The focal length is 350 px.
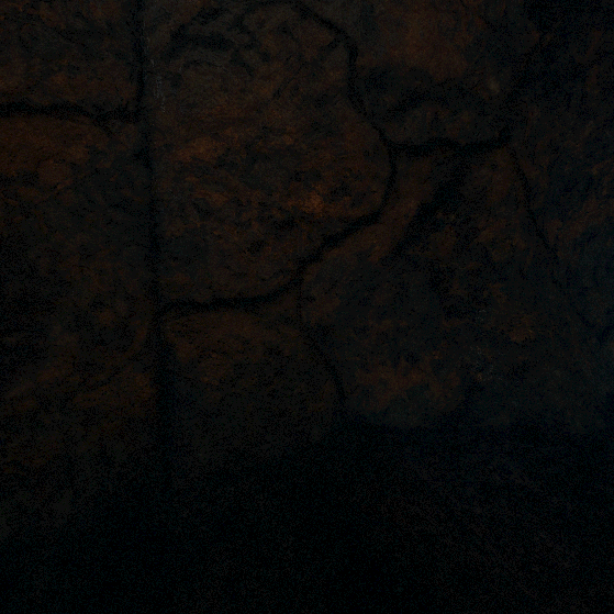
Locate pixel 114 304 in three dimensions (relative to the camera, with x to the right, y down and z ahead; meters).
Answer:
(-1.31, -0.01, 2.35)

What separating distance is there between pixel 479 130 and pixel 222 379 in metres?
3.03

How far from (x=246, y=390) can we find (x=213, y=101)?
6.55 ft

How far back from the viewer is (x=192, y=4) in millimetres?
2227

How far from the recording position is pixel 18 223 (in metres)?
2.14

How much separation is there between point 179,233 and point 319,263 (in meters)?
1.10

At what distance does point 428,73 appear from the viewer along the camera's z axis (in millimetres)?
2968

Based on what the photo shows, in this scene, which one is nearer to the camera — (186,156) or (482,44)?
(186,156)

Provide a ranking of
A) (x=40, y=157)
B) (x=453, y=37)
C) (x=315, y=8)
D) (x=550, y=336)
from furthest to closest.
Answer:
1. (x=550, y=336)
2. (x=453, y=37)
3. (x=315, y=8)
4. (x=40, y=157)

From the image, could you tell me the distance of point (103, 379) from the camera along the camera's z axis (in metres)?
2.26

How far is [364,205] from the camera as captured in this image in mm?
2806

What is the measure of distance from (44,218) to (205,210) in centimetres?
101

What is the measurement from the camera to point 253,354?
2585mm

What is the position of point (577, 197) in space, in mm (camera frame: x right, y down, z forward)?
(2979, -1207, 4037)

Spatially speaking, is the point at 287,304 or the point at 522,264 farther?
the point at 522,264

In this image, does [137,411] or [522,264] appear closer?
[137,411]

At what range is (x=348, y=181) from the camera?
2636mm

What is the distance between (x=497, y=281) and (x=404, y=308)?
957 mm

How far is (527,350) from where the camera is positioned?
3303 millimetres

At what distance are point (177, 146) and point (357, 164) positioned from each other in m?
1.29

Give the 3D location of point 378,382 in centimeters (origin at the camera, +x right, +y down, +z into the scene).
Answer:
(63, 68, 313)

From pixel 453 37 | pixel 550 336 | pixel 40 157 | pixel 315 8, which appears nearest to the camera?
pixel 40 157

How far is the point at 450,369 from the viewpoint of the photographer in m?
3.42
